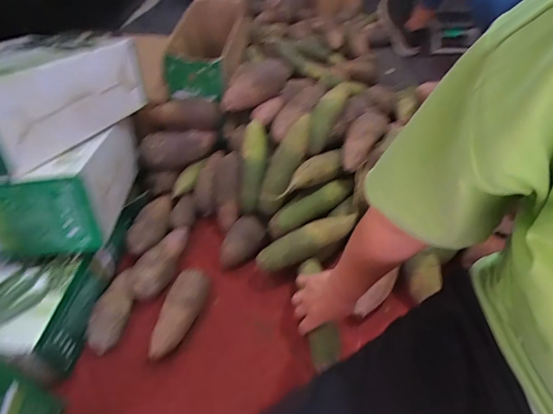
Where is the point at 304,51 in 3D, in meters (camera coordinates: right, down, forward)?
(0.093, -0.518, 1.221)

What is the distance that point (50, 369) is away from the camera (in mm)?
589

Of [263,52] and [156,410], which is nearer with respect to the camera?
[156,410]

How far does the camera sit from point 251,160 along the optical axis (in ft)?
2.537

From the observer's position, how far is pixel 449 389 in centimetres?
32.1

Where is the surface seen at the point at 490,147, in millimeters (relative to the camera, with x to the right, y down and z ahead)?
(116, -32, 200)

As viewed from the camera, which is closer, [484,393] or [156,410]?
[484,393]

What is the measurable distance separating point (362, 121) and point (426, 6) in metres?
0.798

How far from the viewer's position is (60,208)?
1.855 feet

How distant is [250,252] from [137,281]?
22.3 cm

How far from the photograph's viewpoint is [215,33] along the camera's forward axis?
112.5cm

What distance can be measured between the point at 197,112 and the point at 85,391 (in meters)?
0.600

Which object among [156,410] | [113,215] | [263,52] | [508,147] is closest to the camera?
[508,147]

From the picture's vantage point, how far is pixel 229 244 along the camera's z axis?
0.749m

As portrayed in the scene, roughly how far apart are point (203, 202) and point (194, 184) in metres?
0.053

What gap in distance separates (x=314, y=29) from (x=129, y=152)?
2.992ft

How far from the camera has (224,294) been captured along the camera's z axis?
28.65 inches

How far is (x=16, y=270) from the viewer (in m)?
0.634

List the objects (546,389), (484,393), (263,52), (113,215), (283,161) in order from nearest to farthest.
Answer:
(546,389) < (484,393) < (113,215) < (283,161) < (263,52)

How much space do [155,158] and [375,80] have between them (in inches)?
31.96

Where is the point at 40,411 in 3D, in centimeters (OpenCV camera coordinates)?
(-32.7, 28.3, 51.3)

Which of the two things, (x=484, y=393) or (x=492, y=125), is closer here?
(x=492, y=125)

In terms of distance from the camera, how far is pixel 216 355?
655 mm
